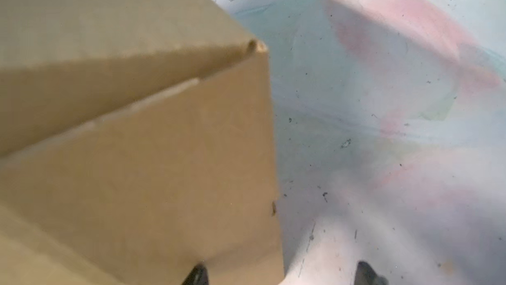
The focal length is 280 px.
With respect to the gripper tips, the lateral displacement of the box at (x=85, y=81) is 0.03 m left.
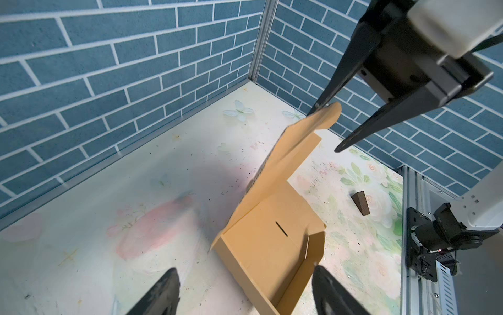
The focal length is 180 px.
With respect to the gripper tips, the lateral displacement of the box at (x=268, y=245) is 0.05 m right.
